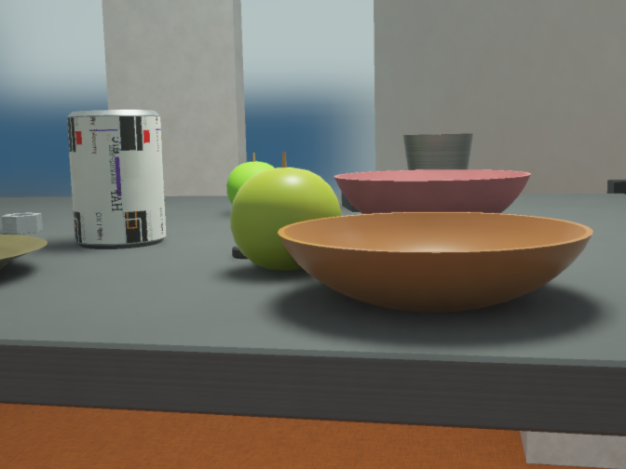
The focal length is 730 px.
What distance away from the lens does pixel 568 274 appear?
1.463 feet

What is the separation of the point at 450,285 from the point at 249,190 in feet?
0.572

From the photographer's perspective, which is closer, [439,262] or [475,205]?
[439,262]

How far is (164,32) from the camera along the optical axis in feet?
8.249

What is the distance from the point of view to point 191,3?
8.145 feet

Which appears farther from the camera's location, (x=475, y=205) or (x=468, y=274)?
(x=475, y=205)

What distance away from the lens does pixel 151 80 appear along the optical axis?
100.27 inches

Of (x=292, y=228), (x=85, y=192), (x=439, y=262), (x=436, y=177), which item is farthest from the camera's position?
(x=436, y=177)

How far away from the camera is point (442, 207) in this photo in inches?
23.77

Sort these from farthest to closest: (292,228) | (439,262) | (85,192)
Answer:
1. (85,192)
2. (292,228)
3. (439,262)

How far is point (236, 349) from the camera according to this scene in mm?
306

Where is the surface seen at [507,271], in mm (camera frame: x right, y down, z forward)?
(85, 16, 319)

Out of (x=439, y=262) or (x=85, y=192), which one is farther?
(x=85, y=192)

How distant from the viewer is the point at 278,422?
7.327 ft

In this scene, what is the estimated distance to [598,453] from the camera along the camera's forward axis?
186.9 centimetres

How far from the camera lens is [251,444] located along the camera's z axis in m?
2.076

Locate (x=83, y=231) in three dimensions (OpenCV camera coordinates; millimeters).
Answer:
(-184, -3, 590)

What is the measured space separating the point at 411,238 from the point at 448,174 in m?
0.310

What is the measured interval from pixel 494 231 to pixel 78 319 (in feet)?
0.800

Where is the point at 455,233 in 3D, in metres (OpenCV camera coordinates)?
(0.088, -0.001, 0.456)

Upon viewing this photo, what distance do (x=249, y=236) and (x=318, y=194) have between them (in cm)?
5.0

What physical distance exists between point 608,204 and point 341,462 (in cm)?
129.4

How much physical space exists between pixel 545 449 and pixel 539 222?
5.394 feet
